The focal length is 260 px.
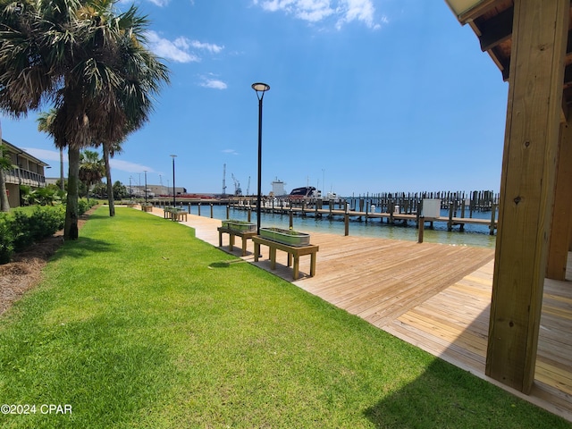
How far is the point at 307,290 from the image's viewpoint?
440cm

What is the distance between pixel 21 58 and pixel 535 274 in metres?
8.93

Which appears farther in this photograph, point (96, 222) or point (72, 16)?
point (96, 222)

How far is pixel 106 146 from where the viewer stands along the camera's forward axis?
1537cm

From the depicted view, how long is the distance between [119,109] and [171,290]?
18.3 ft

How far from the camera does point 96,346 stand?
248cm

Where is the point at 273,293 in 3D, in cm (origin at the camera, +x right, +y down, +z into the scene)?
(-21, 126, 413)

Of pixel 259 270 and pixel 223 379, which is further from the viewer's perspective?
pixel 259 270

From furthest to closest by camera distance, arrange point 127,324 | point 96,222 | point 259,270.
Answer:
1. point 96,222
2. point 259,270
3. point 127,324

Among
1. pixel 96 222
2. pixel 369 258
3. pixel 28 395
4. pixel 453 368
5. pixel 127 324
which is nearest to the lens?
pixel 28 395

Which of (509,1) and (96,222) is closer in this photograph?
(509,1)

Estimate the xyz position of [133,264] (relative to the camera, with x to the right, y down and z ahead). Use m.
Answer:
(-3.21, 1.04, 5.47)

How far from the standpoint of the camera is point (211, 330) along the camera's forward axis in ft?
9.52

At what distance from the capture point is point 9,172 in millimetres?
20625

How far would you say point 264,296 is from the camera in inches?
157

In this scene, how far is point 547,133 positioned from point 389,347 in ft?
7.38

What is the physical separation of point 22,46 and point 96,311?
241 inches

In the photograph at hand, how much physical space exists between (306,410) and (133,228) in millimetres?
11702

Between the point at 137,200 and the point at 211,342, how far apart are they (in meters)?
58.5

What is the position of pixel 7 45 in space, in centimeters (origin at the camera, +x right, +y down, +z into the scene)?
(-572, -348, 534)

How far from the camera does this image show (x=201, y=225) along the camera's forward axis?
14.0 m

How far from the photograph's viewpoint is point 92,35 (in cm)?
596

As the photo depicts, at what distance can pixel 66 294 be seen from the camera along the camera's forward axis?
367 centimetres
